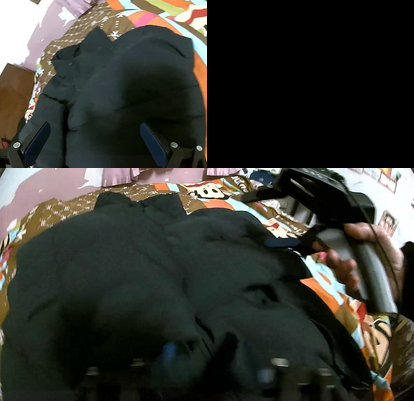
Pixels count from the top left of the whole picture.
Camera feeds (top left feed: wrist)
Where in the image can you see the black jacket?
[132,84]

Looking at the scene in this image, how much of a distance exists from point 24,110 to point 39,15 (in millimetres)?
993

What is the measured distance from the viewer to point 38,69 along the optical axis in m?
0.903

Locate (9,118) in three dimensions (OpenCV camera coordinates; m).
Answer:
(-0.942, 0.326, 0.719)

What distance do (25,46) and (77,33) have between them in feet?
2.509

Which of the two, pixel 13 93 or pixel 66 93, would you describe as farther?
pixel 13 93

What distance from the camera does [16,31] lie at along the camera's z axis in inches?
29.82

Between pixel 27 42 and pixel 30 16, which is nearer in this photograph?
pixel 30 16

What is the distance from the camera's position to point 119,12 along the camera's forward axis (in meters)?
0.301

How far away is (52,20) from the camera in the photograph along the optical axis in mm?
807

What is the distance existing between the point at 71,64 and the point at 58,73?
0.073m

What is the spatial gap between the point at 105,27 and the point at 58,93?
10.88 inches

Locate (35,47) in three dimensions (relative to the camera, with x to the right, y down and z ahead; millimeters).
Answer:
(-769, -442, 993)

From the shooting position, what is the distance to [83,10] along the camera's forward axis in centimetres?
74.1

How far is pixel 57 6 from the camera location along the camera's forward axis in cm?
71.0

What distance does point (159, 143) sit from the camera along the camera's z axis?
67 mm

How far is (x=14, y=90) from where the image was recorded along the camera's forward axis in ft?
2.943

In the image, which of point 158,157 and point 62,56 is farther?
point 62,56
